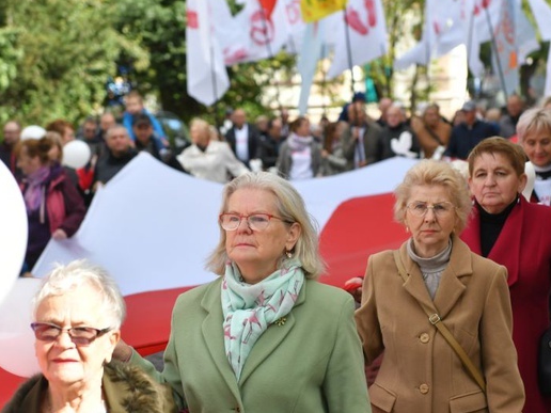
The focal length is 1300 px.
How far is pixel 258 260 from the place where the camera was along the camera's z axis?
372cm

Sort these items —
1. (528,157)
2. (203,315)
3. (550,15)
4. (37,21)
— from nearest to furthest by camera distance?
(203,315) < (528,157) < (550,15) < (37,21)

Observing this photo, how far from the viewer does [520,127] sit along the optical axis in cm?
654

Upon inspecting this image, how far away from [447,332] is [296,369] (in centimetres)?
105

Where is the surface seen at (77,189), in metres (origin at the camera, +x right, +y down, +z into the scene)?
(-1.63, -0.14, 10.78)

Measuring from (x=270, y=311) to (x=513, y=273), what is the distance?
1.70 meters

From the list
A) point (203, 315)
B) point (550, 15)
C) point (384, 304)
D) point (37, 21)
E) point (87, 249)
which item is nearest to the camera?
point (203, 315)

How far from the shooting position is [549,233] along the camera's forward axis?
16.9ft

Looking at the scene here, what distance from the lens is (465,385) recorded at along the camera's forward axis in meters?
4.53

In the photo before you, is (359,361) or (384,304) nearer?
(359,361)

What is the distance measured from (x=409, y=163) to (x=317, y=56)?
7368 mm

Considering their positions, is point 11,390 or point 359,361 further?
point 11,390

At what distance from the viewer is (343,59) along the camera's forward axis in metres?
19.8

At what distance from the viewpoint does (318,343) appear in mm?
3661

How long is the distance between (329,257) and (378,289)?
3.70 metres

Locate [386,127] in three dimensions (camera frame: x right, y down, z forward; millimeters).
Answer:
(1541, -1102, 18163)

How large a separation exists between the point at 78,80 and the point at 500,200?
3150cm

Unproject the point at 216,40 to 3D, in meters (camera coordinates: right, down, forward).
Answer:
(-0.95, -2.66, 20.84)

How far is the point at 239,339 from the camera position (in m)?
3.62

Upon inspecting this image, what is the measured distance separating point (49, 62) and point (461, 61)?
18.6 metres

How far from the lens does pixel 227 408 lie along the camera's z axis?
361 centimetres

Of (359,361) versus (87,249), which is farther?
(87,249)

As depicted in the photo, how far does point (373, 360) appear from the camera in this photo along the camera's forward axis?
189 inches
